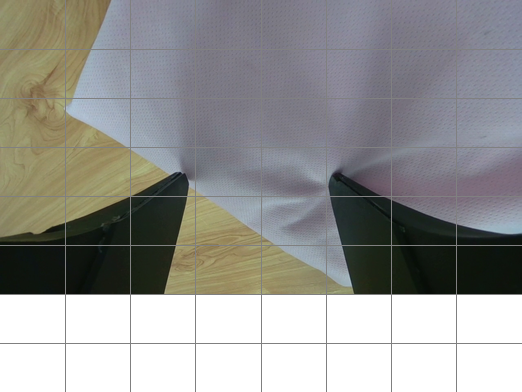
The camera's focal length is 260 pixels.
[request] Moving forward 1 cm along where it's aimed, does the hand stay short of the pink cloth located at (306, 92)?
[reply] yes
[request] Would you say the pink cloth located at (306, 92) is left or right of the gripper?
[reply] right
